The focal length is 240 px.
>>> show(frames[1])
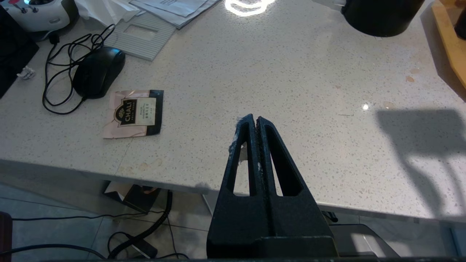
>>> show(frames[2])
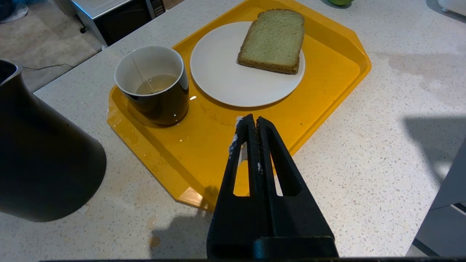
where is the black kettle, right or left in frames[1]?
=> Right.
